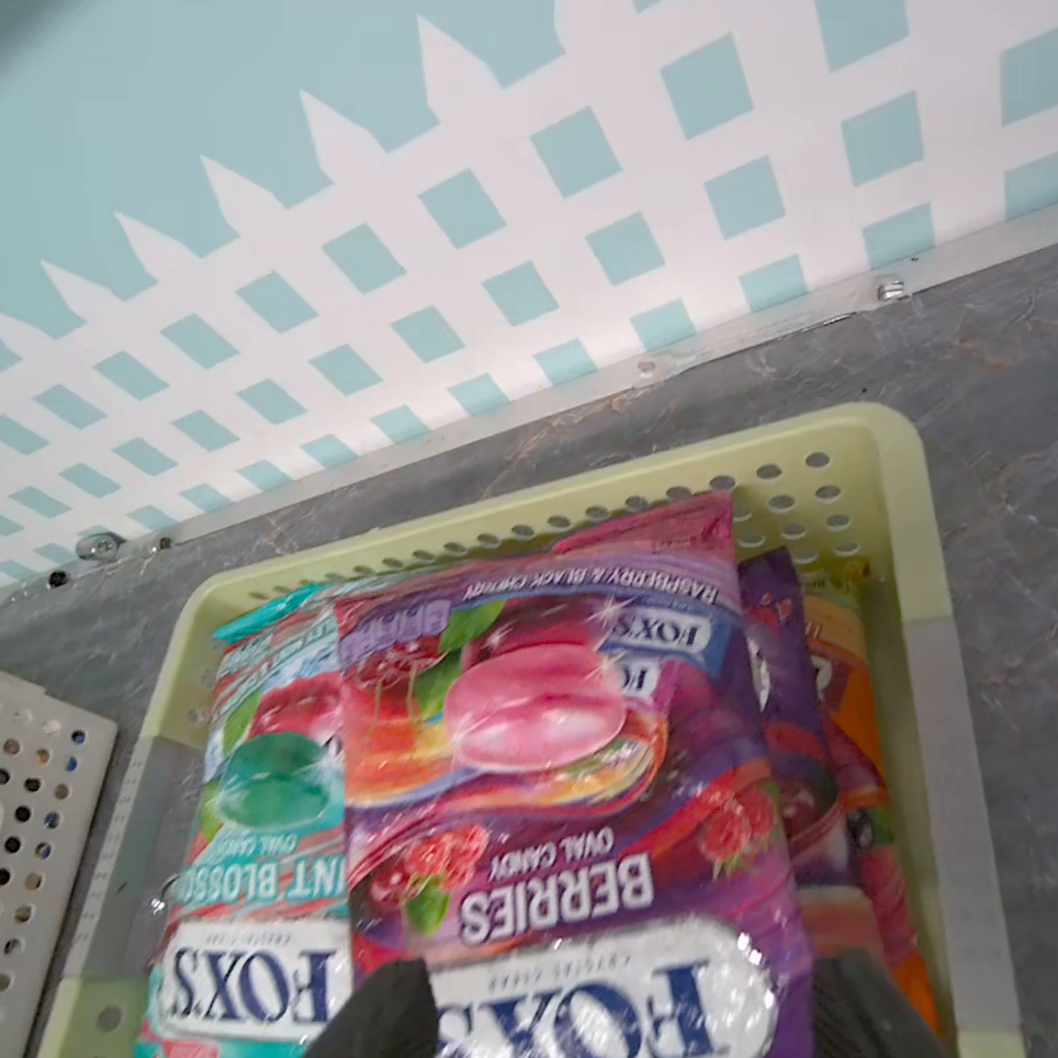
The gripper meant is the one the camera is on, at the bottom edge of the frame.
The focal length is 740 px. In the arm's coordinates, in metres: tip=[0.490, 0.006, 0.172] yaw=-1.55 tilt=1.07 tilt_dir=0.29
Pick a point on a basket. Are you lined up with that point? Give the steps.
Basket: at (824, 477)
Spot straight below the gripper: (799, 1043)
Error right in the image ≈ 0.024 m
Error up in the image ≈ 0.145 m
Image right, in the arm's axes = (cos(yaw), sin(yaw)) = (cos(-1.55), sin(-1.55)) = (0.021, -1.000)
Image up, in the arm's axes = (-sin(yaw), cos(yaw)) = (1.000, 0.021)
Move = error right · image right + error up · image up = 0.024 · (0.021, -1.000) + 0.145 · (1.000, 0.021) = (0.146, -0.021) m
Goal = tip + move = (0.490, 0.006) + (0.146, -0.021) = (0.636, -0.015) m
Distance to move = √(0.146² + (-0.021)²) = 0.148 m
Lined up (within 0.02 m)? 0.148 ≥ 0.02, so no
